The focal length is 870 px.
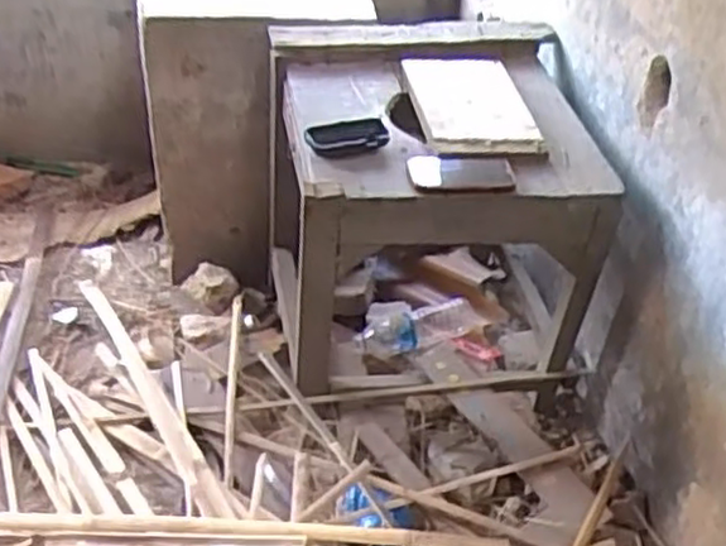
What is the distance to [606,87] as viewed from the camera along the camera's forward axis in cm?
125.9

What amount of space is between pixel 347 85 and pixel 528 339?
1.737 feet

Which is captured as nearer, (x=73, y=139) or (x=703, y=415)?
(x=703, y=415)

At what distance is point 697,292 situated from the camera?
1.068 metres

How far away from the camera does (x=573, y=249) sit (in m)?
1.163

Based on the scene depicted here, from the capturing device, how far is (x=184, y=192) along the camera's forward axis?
5.139ft

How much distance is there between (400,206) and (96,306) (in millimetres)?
591

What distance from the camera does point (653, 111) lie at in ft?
3.748

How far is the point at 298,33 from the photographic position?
4.307 feet

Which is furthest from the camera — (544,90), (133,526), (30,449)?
(544,90)

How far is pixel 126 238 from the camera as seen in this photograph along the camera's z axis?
5.382 feet

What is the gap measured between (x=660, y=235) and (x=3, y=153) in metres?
1.266

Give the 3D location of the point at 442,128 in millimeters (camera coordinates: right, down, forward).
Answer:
(109, -194, 1187)

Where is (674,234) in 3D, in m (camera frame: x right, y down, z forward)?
(0.404, -0.050, 1.109)

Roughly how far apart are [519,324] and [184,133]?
663 millimetres

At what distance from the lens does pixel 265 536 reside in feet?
3.369

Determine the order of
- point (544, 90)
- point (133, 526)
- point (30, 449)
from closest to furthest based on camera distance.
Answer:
point (133, 526) < point (30, 449) < point (544, 90)

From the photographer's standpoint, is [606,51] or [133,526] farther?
[606,51]

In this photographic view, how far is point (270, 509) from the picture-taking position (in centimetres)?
117.9

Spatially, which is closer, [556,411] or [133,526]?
[133,526]

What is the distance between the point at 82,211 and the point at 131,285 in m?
0.265

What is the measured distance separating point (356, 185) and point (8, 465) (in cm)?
61.7

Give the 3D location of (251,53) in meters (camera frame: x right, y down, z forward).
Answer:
(-0.165, -0.327, 1.345)
